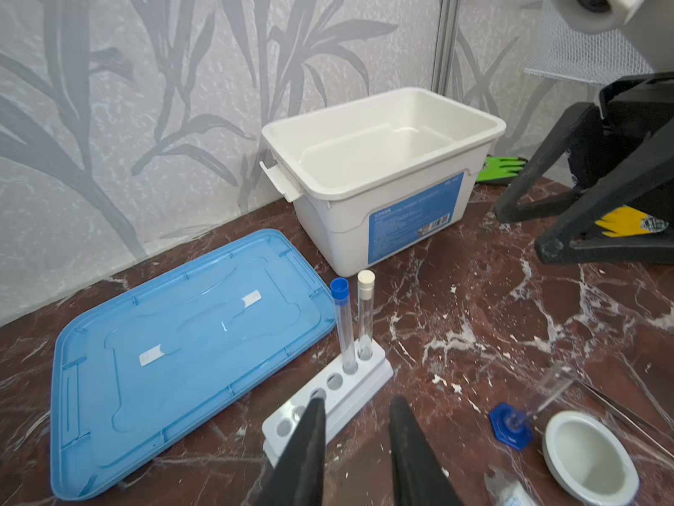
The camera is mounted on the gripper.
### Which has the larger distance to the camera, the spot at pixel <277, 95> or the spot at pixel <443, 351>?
spot at pixel <277, 95>

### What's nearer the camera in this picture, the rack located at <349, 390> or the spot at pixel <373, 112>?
rack located at <349, 390>

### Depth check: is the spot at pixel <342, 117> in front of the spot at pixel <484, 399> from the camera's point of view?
no

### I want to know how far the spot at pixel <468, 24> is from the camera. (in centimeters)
66.8

